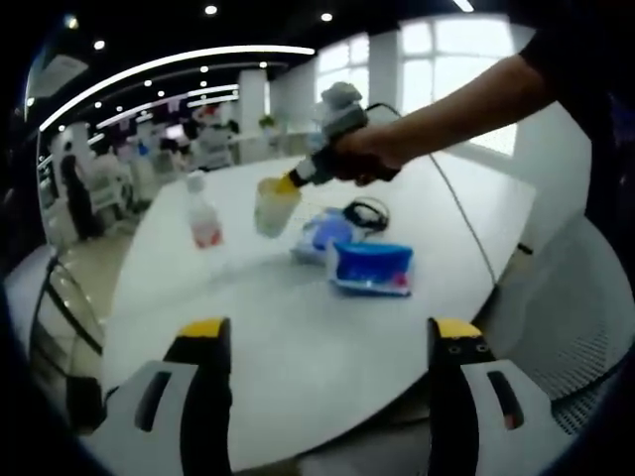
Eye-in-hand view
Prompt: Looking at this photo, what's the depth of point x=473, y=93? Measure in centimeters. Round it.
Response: 16 centimeters

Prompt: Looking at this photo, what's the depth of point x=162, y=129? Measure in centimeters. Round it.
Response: 207 centimeters

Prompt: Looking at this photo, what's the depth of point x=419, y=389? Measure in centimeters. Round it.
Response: 17 centimeters

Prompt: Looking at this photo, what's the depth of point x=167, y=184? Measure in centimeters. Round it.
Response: 84 centimeters

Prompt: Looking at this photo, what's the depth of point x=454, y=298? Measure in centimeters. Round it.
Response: 28 centimeters

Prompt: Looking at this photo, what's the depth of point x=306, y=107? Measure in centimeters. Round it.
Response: 441 centimeters

